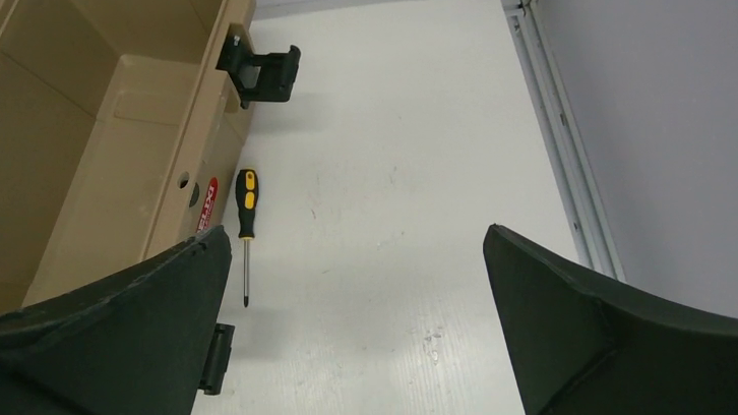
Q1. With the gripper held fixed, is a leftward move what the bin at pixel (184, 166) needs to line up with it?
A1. no

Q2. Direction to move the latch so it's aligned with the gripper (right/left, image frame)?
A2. right

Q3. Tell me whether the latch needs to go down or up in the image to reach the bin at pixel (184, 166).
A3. down

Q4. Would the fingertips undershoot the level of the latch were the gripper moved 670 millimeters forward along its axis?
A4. no

